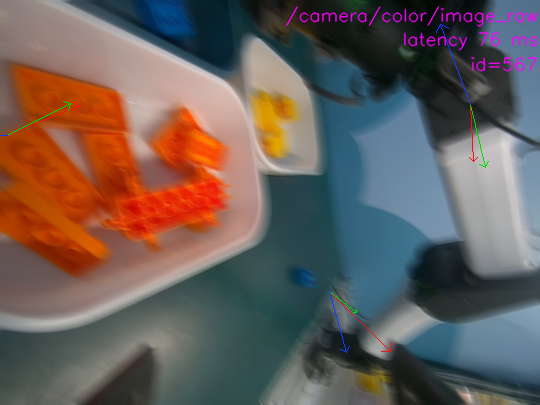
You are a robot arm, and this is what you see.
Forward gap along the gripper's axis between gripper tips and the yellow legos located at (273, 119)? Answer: Estimated 13.5 in.
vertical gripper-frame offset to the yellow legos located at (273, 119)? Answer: Nudge it 2.4 in up.
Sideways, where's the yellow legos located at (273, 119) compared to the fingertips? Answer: About 0.4 in to the right.
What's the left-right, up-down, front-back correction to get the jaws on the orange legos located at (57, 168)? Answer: 5.9 in to the left, 1.9 in up and 4.0 in forward to reach the orange legos located at (57, 168).
